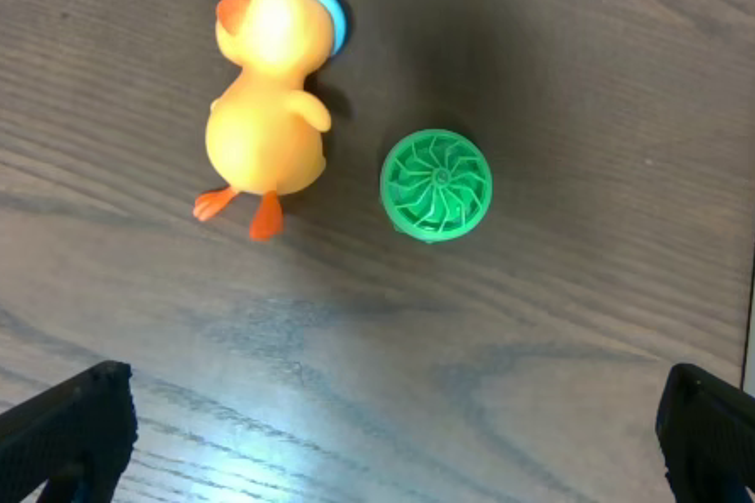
Input: In this photo, which edge of the duck faces toward the green toy: left or right?
Output: right
Input: Is the gripper's right side, from the camera's view, the side facing the duck?
Output: no
Input: If you slide a sheet of paper down over the printed photo from its top edge, which of the duck or the green toy gets hidden first?
Output: the duck
